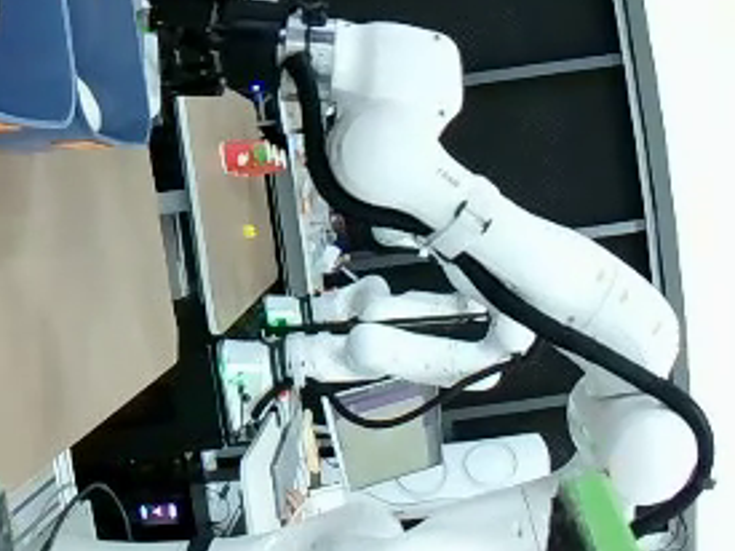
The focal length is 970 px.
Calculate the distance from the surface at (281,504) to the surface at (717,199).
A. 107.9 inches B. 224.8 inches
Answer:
A.
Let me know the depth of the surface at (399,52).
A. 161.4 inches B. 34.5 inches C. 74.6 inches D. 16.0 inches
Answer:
B.
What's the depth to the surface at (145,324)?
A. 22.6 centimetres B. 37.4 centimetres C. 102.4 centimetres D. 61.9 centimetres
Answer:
C.
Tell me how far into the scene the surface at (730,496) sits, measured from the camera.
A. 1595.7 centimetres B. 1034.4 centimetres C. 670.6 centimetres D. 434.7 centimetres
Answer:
D.
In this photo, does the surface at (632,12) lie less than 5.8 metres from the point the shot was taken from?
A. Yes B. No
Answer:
A.
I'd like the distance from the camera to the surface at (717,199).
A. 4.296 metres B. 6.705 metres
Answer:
A.
